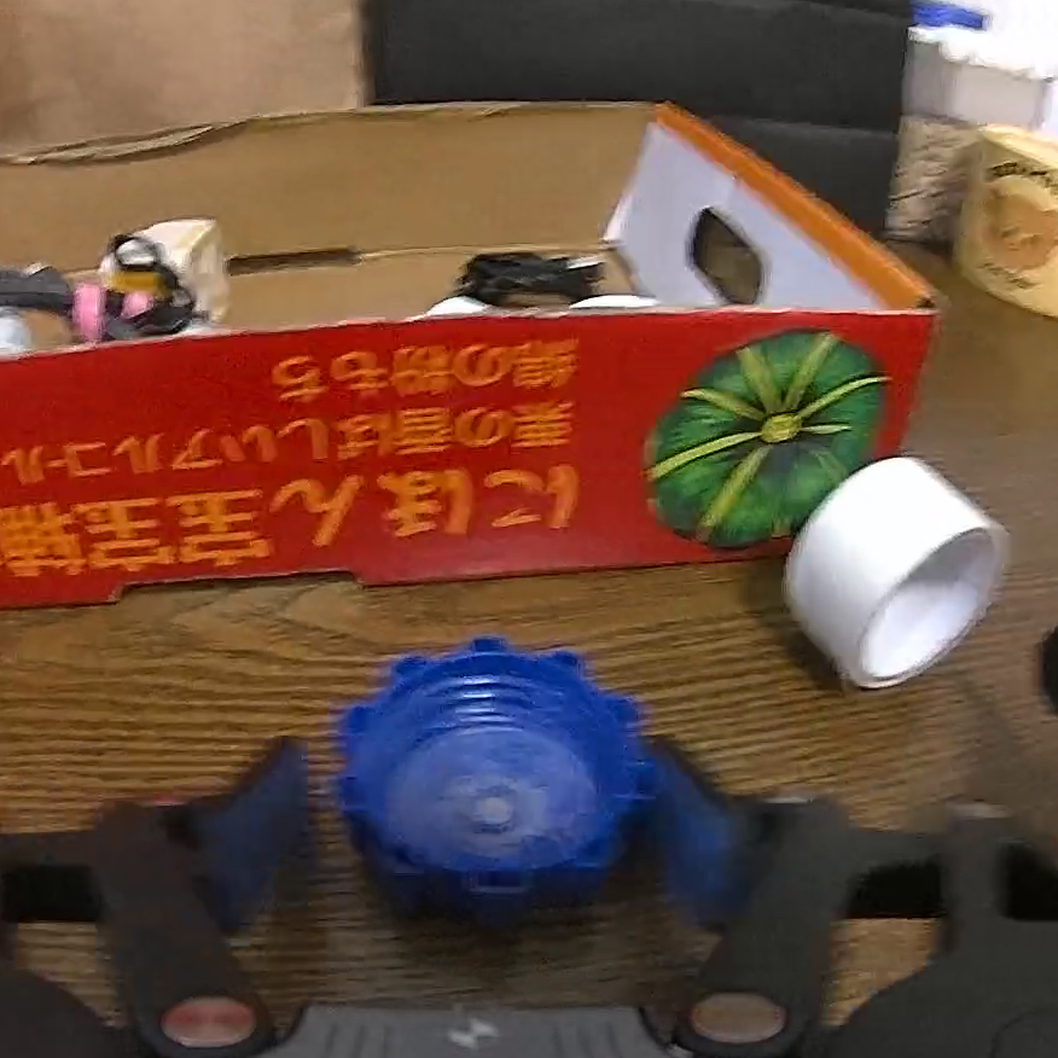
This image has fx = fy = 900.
Relative to the photo, should the blue ridged bottle cap @ 492,790 be pushed down or up so it arrives at the box @ 337,431?
Answer:
Up.
Is the blue ridged bottle cap @ 492,790 under 7 centimeters wide? Answer yes or no.
Answer:
Yes.
State which way the box @ 337,431 must move sideways for it to be horizontally centred in the photo.
Answer:
Right.
